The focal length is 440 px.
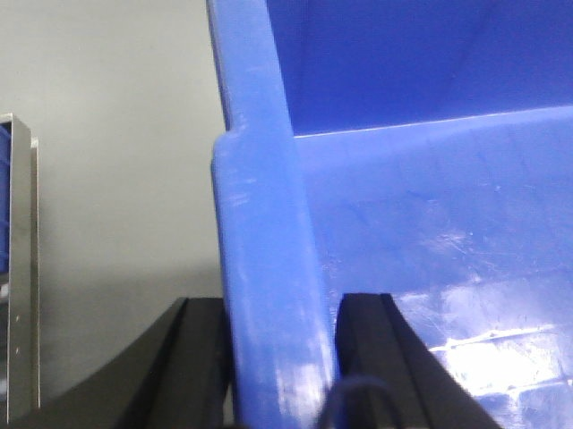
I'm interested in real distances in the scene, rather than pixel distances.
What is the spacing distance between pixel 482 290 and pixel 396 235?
0.06 metres

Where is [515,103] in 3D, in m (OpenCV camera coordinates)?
(0.172, -0.066, 0.322)

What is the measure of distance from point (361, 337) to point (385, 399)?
0.64 inches

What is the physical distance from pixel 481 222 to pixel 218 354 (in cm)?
24.5

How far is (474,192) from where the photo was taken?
0.30m

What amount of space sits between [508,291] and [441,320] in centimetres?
4.4

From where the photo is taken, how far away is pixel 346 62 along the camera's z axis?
0.803 feet

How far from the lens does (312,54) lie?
0.24m

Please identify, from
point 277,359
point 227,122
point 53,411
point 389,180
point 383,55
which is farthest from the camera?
point 389,180

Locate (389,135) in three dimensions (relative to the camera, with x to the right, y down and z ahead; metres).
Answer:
(0.081, -0.043, 0.319)

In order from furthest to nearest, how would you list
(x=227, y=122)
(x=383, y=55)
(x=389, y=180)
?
1. (x=389, y=180)
2. (x=383, y=55)
3. (x=227, y=122)

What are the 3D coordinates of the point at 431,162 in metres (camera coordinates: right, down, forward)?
(0.108, -0.023, 0.310)

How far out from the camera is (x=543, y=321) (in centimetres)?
28.0

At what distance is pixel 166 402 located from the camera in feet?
0.25

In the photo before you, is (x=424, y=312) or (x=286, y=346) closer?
(x=286, y=346)

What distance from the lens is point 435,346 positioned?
0.28 metres

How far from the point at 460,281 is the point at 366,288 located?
0.06 meters

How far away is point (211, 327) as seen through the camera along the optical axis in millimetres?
95

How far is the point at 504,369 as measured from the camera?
10.60 inches

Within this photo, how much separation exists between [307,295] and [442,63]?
0.22 meters

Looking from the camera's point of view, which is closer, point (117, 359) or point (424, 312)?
point (117, 359)

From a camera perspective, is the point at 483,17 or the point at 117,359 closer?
the point at 117,359

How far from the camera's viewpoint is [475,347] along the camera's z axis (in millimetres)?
271
